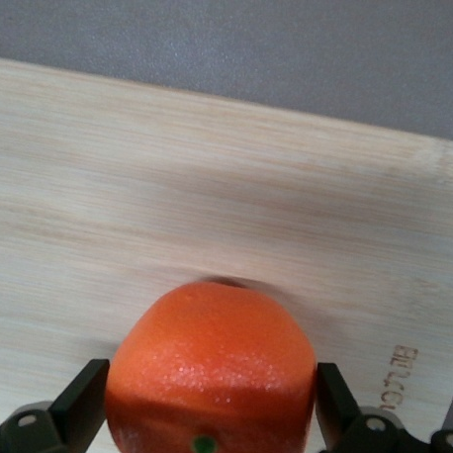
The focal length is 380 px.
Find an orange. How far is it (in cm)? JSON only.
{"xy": [211, 378], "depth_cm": 11.5}
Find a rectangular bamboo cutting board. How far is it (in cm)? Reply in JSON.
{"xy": [79, 195], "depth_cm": 15.5}
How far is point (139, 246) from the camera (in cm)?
15.9
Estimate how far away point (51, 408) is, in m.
0.116
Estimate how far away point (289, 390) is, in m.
0.120
